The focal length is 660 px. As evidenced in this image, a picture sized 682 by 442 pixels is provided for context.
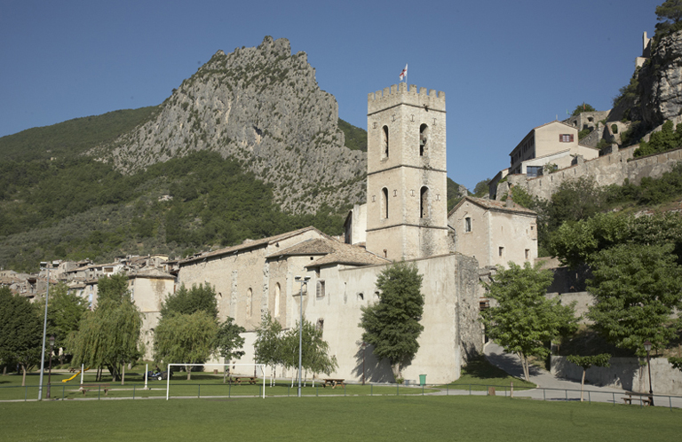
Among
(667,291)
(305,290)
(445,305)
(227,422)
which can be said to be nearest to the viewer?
(227,422)

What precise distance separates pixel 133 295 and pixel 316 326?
3357cm

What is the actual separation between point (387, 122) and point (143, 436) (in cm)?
3910

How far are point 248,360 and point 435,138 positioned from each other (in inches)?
920

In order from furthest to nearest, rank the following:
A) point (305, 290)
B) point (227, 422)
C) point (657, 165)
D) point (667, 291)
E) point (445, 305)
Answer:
point (657, 165) > point (305, 290) > point (445, 305) > point (667, 291) > point (227, 422)

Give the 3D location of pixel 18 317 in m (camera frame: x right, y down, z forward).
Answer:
(-23.84, 7.12, 48.97)

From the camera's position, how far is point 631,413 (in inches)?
950

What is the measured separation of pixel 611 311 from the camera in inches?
1296

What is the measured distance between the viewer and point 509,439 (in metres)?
17.6

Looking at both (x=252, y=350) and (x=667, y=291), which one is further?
(x=252, y=350)

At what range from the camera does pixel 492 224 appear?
55.8 meters

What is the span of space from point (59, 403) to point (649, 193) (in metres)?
53.6

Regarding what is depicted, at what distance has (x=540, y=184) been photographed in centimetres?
7288

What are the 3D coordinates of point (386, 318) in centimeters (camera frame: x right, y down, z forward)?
(279, 593, 4044)

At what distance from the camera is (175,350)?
4759 centimetres

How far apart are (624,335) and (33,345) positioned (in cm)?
4014

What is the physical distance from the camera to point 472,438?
57.8 feet

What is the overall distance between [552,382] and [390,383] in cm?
992

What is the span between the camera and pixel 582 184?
6894cm

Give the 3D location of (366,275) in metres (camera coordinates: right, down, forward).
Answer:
(1.68, 3.63, 44.09)

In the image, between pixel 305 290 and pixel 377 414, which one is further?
pixel 305 290

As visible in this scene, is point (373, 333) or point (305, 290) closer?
point (373, 333)

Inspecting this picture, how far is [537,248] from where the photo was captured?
197 ft
